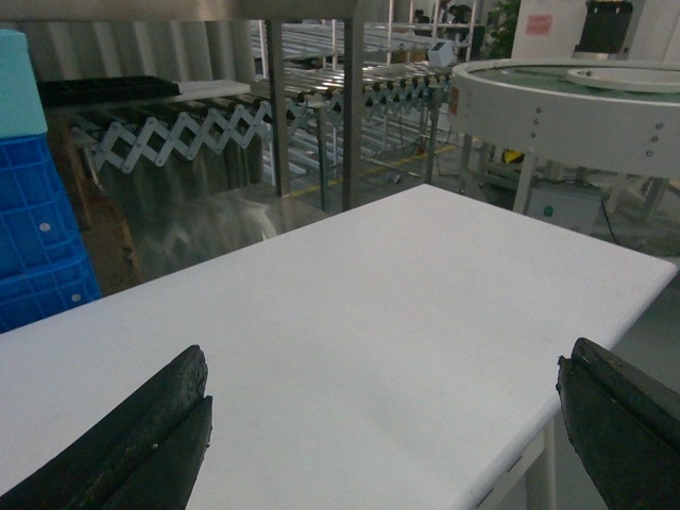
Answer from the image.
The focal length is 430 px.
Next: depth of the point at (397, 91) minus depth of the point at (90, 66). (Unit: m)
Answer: 0.476 m.
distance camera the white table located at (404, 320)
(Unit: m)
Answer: 0.544 m.
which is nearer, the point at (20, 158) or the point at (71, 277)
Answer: The point at (20, 158).
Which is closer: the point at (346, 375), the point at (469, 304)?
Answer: The point at (346, 375).
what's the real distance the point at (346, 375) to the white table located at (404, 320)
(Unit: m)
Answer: 0.122 m.
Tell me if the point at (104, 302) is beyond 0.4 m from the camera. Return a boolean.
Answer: True
